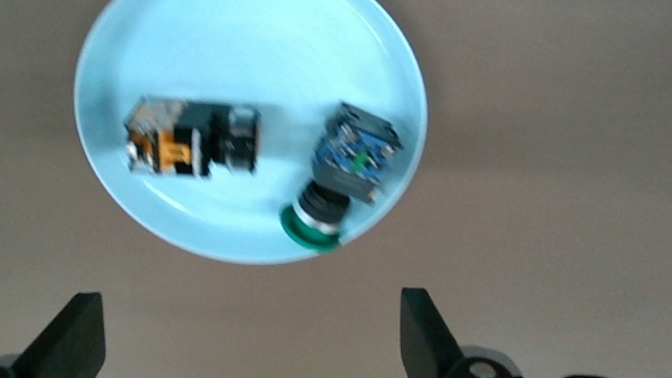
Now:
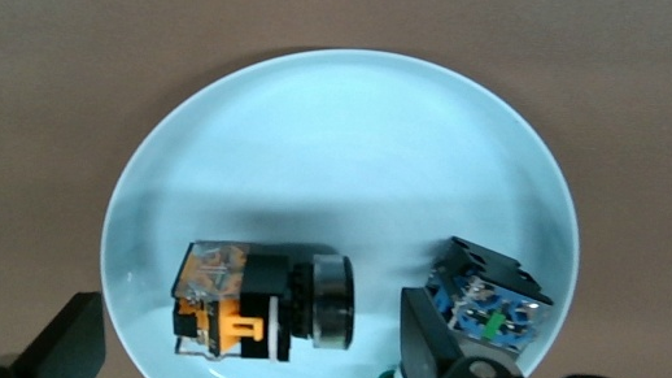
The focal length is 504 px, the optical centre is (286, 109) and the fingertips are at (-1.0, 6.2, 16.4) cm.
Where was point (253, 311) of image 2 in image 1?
[182, 139]
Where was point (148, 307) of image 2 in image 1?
[110, 143]
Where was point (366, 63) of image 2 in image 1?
out of view
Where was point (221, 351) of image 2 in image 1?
[160, 168]
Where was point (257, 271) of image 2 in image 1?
[188, 112]
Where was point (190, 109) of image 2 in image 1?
out of view
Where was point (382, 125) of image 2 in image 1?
[287, 12]
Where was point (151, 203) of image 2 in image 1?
[110, 66]
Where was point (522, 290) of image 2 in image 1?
[380, 137]
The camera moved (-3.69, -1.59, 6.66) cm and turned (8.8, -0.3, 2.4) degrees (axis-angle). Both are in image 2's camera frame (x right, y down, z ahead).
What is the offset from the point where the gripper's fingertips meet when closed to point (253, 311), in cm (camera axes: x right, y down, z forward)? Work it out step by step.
In image 1: (182, 139)
Lens distortion: small
Without the rotation = (182, 139) rotated by (-8.8, 0.3, -2.4) degrees = (186, 222)
Shift in y = 222 - 311 = -89 px
Pixels from centre = 222 - 109 = 113 px
Depth = (focal length * move down - pixels from centre * move ahead) / shift = (504 * (-1.59) - 113 * 6.66) / (-89) = (-801.36 - 752.58) / (-89) = -1553.94 / (-89) = 17.5 cm
Right of the camera = (x - centre x) * depth / focal length = (253 - 286) * 17.5 / 504 = -1.1 cm
Down from the camera = (y - centre y) * depth / focal length = (311 - 109) * 17.5 / 504 = 7.0 cm
Offset = (right, down, depth) - fingertips = (-1.1, 7.0, 17.5) - (-1.0, 6.2, 16.4) = (-0.1, 0.8, 1.1) cm
If I closed now, would that point be between the fingertips? maybe
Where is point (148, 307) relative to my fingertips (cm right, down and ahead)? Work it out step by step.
In image 1: (110, 143)
Lens distortion: small
Without the rotation = (110, 143) rotated by (-8.8, 0.3, -2.4) degrees = (112, 230)
Shift in y = 230 - 307 = -77 px
Pixels from centre = 230 - 109 = 121 px
Depth = (focal length * move down - pixels from centre * move ahead) / shift = (504 * (-1.59) - 121 * 6.66) / (-77) = (-801.36 - 805.86) / (-77) = -1607.22 / (-77) = 20.9 cm
Right of the camera = (x - centre x) * depth / focal length = (148 - 286) * 20.9 / 504 = -5.7 cm
Down from the camera = (y - centre y) * depth / focal length = (307 - 109) * 20.9 / 504 = 8.2 cm
Offset = (right, down, depth) - fingertips = (-5.7, 8.2, 20.9) - (-1.0, 6.2, 16.4) = (-4.7, 2.0, 4.5) cm
If I closed now, would that point be between the fingertips? no
